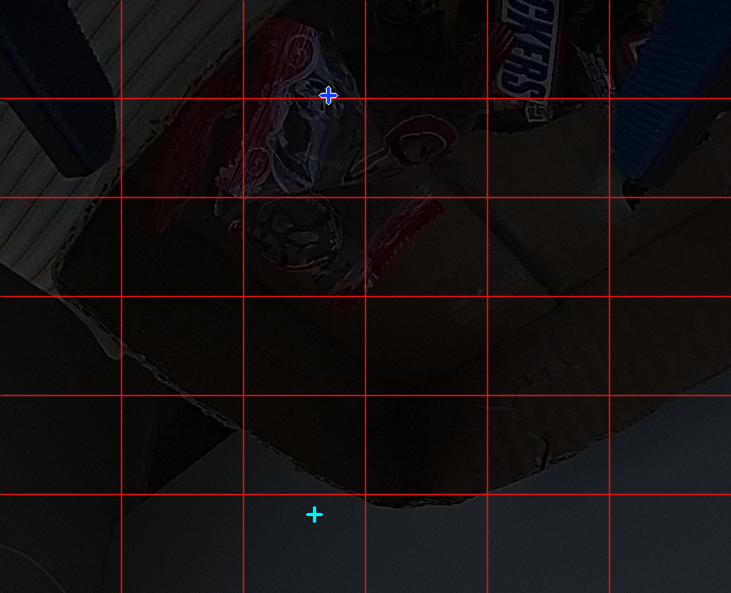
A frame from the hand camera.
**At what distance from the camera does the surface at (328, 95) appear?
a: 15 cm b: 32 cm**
a

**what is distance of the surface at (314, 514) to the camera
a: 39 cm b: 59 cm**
a

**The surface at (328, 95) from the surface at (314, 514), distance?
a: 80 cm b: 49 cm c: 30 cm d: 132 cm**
c

